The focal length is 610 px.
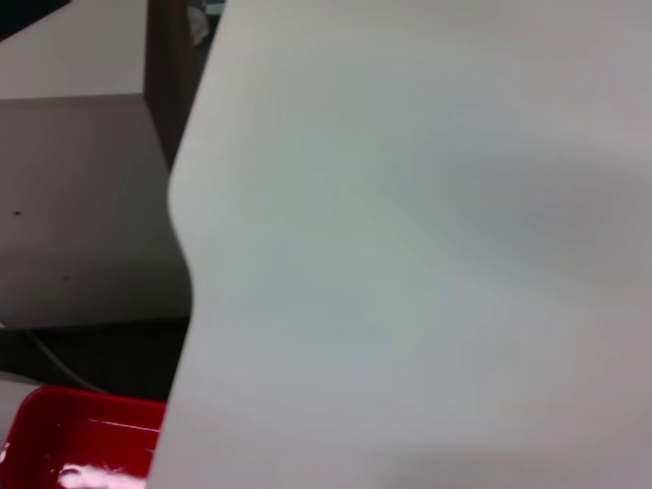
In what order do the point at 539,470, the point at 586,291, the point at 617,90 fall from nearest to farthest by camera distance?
the point at 539,470
the point at 586,291
the point at 617,90

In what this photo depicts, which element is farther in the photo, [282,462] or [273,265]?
[273,265]

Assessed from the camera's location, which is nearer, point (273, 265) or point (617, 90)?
point (273, 265)

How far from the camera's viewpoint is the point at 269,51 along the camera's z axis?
29.7cm

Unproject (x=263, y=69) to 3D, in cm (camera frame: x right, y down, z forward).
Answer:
(-3.2, -8.3, 29.1)

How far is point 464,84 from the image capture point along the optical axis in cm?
28.9

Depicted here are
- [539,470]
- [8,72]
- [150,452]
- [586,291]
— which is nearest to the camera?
[539,470]

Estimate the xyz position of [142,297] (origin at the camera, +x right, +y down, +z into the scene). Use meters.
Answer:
(-0.278, 0.076, 0.906)

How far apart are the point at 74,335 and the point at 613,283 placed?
0.933 metres

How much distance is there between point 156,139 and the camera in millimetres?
609

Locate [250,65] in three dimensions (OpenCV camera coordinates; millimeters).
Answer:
(-39, -85, 292)

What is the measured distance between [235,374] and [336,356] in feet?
0.122

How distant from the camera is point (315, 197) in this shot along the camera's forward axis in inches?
10.19

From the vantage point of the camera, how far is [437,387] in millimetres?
222

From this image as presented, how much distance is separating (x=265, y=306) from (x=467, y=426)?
0.085 m

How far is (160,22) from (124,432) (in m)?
0.450

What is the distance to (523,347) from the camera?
229 mm

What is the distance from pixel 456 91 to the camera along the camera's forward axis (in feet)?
0.942

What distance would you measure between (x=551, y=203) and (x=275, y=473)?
154 millimetres

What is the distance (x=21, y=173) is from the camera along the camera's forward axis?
641 millimetres

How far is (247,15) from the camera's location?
12.11 inches

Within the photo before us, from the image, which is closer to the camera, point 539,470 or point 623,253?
point 539,470
